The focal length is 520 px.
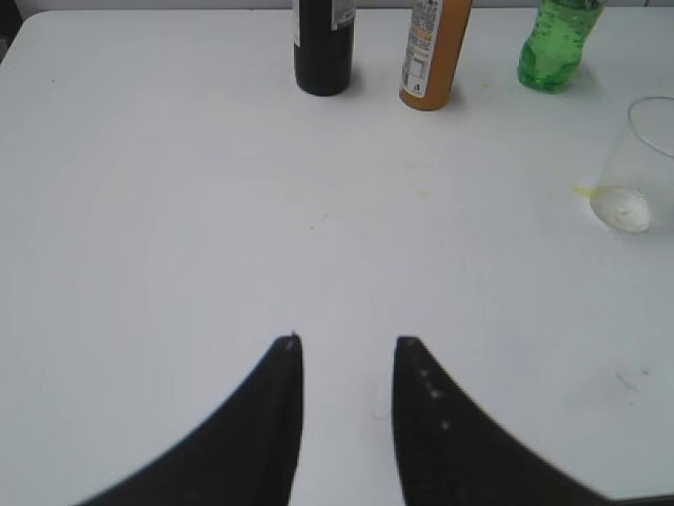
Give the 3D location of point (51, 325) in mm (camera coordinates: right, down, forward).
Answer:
(-193, 60, 353)

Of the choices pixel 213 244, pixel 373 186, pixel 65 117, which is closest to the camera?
pixel 213 244

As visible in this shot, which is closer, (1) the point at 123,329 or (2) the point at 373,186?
(1) the point at 123,329

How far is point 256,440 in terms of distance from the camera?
77 mm

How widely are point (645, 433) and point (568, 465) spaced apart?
0.057 meters

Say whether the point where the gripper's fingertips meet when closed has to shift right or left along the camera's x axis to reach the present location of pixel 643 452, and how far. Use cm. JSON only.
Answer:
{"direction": "right", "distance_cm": 18.4}

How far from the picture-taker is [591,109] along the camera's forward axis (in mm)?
540

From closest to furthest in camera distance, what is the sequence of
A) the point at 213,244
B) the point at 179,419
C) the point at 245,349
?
the point at 179,419 → the point at 245,349 → the point at 213,244

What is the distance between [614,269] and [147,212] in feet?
1.219

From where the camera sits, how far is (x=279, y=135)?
1.611ft

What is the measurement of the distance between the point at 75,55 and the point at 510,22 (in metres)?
0.506

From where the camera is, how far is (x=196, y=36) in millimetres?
593

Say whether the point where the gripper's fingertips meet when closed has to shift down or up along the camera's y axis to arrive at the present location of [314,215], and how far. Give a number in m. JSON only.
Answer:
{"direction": "up", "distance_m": 0.048}

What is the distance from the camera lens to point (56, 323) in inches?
13.95

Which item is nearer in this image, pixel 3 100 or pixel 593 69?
pixel 3 100

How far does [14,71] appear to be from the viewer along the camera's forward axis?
0.534 m

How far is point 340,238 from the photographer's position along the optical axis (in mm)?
413

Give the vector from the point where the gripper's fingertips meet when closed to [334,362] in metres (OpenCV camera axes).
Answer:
(-0.004, 0.052, 0.224)

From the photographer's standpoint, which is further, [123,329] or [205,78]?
[205,78]

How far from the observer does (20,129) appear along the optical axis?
478 millimetres

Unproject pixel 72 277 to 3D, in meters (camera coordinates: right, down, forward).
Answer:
(-0.192, 0.030, 0.378)

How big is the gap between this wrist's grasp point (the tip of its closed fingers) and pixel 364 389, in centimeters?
22.4

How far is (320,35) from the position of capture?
48.3 cm

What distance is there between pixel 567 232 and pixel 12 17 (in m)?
0.651

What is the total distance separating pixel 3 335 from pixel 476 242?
1.132 feet

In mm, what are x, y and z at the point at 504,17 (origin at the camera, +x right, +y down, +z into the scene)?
(210, -273, 653)

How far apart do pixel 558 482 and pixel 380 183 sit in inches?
15.64
